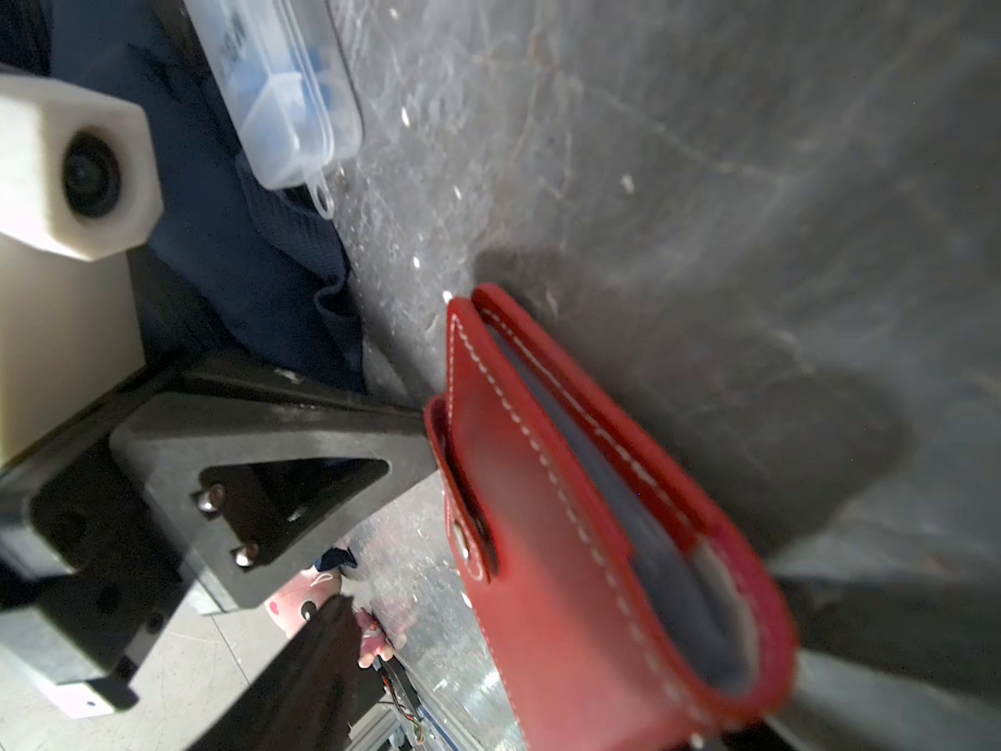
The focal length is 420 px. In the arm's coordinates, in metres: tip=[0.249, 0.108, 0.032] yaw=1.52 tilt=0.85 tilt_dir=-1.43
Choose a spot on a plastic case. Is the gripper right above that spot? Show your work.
Plastic case: pixel (268, 42)
Going straight down, the gripper lands at: (514, 592)
Gap right in the picture ≈ -0.083 m
Gap up in the picture ≈ 0.098 m
Picture right, in the arm's axes = (cos(yaw), sin(yaw)) = (cos(1.52), sin(1.52)) = (0.051, 0.999)
Picture up, in the arm's axes = (-sin(yaw), cos(yaw)) = (-0.999, 0.051)
Move = gap right · picture right + gap up · picture up = -0.083 · (0.051, 0.999) + 0.098 · (-0.999, 0.051) = (-0.102, -0.078) m
Target = tip + move = (0.249, 0.108) + (-0.102, -0.078) = (0.147, 0.030) m
Distance to move = √((-0.102)² + (-0.078)²) = 0.128 m
Lined up (within 0.02 m)? 0.128 ≥ 0.02, so no
